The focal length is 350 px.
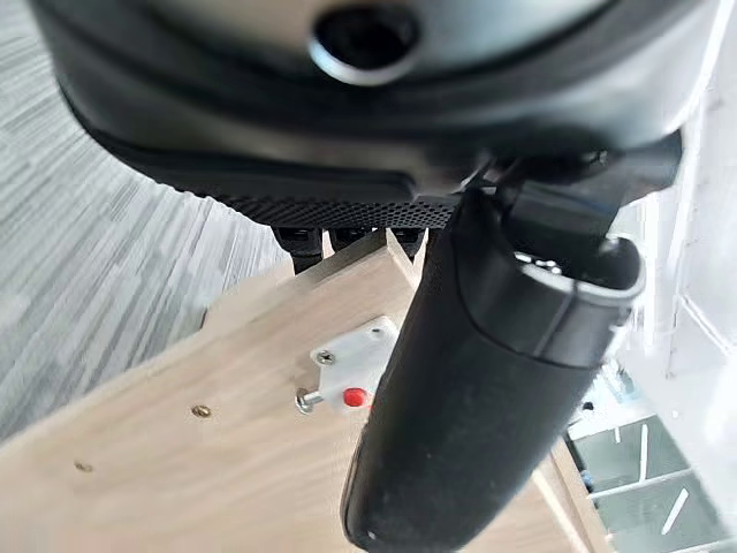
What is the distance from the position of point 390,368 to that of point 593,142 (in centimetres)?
5.2

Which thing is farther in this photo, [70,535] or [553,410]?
[70,535]

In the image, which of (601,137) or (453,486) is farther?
(453,486)

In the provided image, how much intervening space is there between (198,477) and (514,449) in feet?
0.41

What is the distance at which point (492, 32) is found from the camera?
37mm

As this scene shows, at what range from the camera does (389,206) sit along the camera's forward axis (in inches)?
3.12

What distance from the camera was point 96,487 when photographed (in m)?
0.13

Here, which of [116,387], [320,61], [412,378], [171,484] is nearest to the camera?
[320,61]

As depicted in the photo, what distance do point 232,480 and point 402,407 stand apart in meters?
0.10

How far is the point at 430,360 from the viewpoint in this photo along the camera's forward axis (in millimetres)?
60

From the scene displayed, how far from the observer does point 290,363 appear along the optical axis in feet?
0.36

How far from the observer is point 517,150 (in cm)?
4.8

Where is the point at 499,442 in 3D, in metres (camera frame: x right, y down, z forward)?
(0.020, 0.027, 0.061)

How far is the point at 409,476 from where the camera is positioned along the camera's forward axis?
0.07 m

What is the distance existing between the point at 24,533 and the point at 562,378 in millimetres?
218

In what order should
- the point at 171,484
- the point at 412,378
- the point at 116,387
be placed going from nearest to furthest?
the point at 412,378 < the point at 116,387 < the point at 171,484

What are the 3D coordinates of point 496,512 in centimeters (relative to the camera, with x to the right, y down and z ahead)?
(2.3, 4.6, 7.1)

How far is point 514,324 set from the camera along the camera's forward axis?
5.1 centimetres

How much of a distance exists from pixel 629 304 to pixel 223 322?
0.333 feet

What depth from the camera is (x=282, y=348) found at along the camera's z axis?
0.349 feet

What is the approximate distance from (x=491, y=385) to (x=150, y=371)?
0.10m

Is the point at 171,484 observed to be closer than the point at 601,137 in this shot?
No

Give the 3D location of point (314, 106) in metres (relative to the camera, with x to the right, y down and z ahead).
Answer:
(-0.009, -0.023, 0.044)
